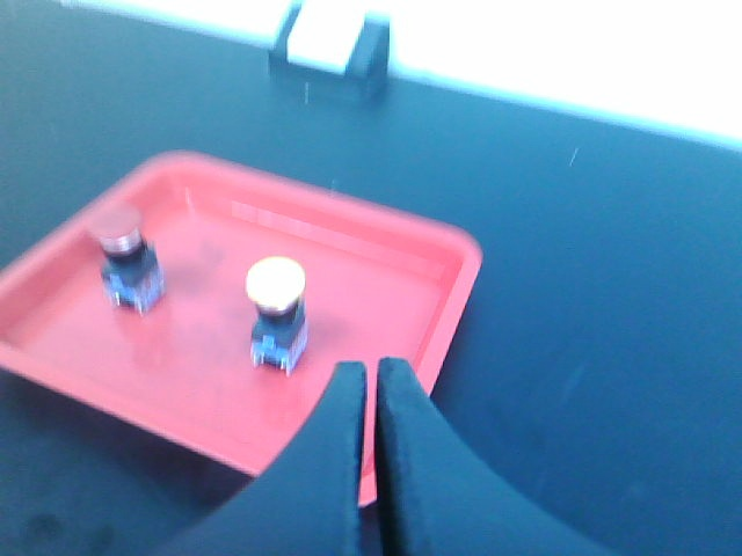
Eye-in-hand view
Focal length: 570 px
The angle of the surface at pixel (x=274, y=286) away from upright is 82°.
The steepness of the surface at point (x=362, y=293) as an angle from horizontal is 1°.
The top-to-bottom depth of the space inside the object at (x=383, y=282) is 0.028 m.
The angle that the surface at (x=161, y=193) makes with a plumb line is 18°.
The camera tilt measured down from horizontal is 43°.
